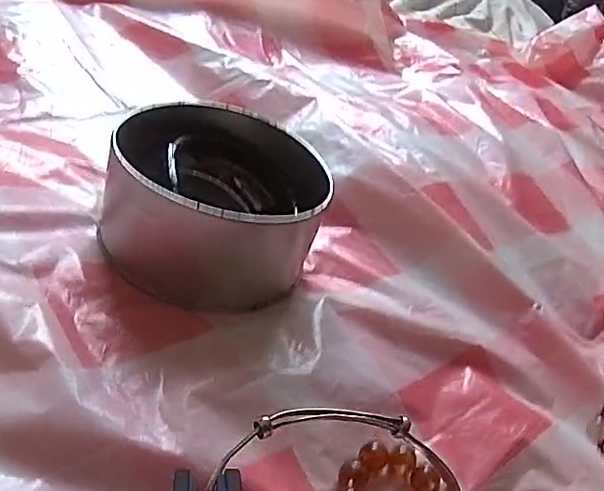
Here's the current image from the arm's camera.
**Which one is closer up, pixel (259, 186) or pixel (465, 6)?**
pixel (259, 186)

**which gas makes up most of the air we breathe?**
nitrogen

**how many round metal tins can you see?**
just one

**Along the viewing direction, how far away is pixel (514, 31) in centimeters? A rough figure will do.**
87 cm

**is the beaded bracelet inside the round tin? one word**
no

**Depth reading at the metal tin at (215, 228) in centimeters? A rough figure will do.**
21 cm

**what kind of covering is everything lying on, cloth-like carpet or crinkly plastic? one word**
plastic

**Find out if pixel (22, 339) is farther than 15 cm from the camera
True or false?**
true

